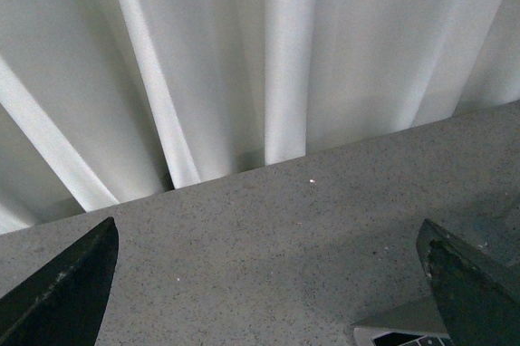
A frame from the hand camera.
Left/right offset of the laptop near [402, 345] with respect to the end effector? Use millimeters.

right: 147 mm

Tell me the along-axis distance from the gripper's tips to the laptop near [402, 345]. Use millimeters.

roughly 116 mm

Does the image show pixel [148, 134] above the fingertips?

yes

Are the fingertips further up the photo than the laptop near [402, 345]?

yes

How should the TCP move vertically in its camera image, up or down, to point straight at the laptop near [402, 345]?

down

